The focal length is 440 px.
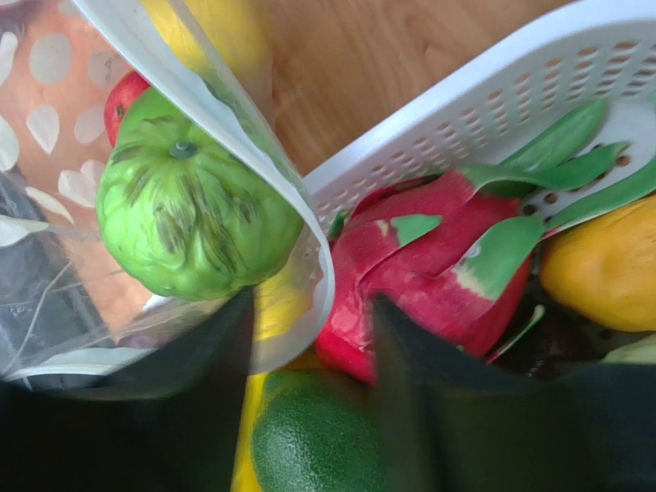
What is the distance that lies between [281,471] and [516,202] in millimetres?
160

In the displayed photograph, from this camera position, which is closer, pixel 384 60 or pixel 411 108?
pixel 411 108

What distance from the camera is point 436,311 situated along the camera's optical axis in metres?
0.179

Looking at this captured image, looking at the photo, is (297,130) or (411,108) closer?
(411,108)

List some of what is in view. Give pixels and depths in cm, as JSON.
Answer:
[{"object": "green avocado", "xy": [312, 440], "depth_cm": 17.9}, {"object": "red dragon fruit", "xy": [426, 256], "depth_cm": 17.9}]

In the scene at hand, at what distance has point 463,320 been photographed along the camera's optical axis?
0.586ft

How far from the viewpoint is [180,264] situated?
14.6cm

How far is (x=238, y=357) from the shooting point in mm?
119

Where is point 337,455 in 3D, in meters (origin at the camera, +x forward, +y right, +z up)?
(0.174, 0.004, -0.083)

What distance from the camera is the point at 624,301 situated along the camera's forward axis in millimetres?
174

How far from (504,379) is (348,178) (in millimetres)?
141

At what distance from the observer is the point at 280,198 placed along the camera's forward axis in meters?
0.156

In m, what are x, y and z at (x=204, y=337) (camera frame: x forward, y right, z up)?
(0.098, -0.028, -0.020)

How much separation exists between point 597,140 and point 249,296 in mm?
193

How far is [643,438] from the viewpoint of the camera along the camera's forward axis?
1.25 inches

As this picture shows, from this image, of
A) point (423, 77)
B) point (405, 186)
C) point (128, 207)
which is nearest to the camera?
point (128, 207)

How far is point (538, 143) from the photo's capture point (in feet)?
0.749

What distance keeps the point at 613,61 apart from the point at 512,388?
0.534ft
